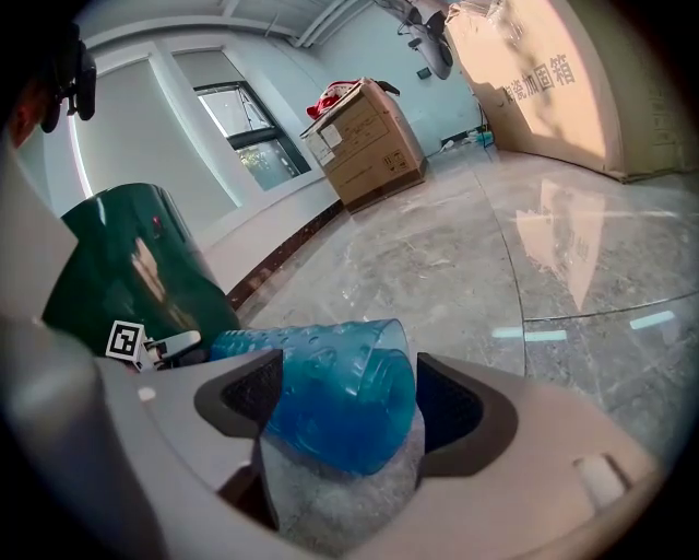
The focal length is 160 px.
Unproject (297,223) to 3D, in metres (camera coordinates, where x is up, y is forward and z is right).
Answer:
(0.338, 1.065, -0.358)

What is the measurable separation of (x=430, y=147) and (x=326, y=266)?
220.2 cm

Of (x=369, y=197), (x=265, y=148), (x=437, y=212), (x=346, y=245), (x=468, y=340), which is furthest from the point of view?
(x=265, y=148)

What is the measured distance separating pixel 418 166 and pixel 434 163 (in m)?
0.51

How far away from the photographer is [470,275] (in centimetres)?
18.0

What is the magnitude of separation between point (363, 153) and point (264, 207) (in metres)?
0.64

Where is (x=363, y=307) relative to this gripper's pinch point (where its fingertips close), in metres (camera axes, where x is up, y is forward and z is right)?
(0.001, 0.145, 0.026)

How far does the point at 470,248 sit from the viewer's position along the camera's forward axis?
0.695ft

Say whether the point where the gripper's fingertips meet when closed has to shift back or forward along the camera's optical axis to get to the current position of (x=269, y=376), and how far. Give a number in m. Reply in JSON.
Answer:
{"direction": "back", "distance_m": 0.041}

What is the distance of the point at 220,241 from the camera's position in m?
0.72

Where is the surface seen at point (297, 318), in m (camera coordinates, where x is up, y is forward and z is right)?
(-0.096, 0.339, -0.114)

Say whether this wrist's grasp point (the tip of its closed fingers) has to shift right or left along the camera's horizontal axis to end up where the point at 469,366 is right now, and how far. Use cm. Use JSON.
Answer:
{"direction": "right", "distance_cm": 5.6}

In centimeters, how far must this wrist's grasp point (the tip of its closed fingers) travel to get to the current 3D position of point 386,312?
12.3

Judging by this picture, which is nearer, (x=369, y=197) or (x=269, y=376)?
(x=269, y=376)

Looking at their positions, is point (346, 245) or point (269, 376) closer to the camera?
point (269, 376)

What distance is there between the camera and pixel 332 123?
2.027 ft

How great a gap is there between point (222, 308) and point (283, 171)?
5.266ft

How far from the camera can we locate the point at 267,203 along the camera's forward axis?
0.92 m

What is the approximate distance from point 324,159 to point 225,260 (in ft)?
2.43

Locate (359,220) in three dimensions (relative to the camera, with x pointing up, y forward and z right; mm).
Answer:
(236, 713, 40)

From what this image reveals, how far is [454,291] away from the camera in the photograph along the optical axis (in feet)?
0.58

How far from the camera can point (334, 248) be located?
587 millimetres

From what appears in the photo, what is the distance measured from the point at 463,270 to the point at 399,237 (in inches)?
7.77

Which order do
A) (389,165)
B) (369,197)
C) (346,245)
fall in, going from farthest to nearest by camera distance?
(369,197) → (389,165) → (346,245)

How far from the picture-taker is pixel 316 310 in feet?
1.07

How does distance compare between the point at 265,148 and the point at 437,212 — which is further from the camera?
the point at 265,148

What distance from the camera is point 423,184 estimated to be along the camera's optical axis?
64.7cm
